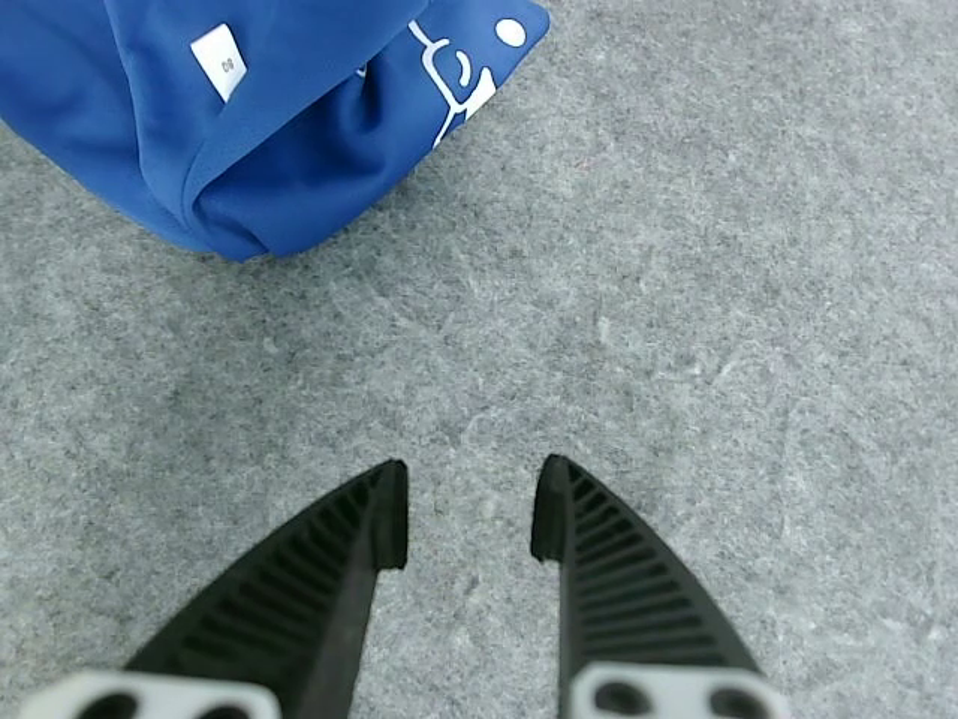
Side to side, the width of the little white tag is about 1.1 centimetres.
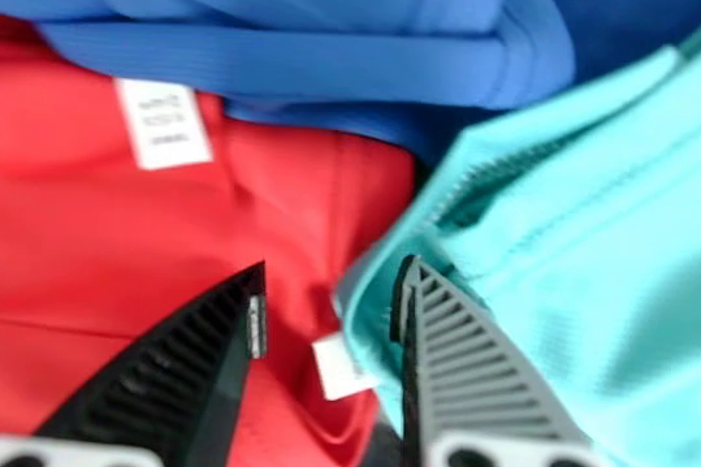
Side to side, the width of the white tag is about 1.4 centimetres.
